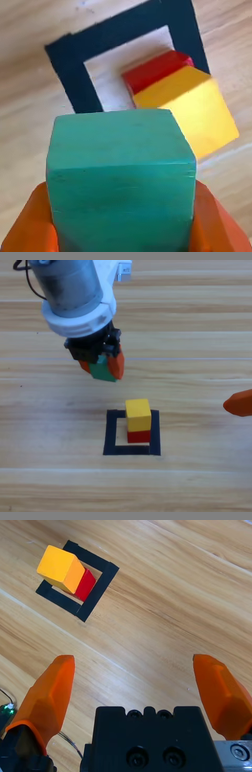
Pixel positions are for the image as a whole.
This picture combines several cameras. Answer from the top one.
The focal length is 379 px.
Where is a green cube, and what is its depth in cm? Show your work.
Location: (120, 190)
Endpoints: (49, 197), (194, 188)
Size in the image = sqrt((194 - 49)^2 + (197 - 188)^2) = 145 px
Actual size: about 3.9 cm
Depth = focal length * actual size / size in the image = 379 * 3.9 / 145 = 10.2 cm
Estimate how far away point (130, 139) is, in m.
0.109
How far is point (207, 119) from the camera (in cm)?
20.2
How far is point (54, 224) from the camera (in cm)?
10.9
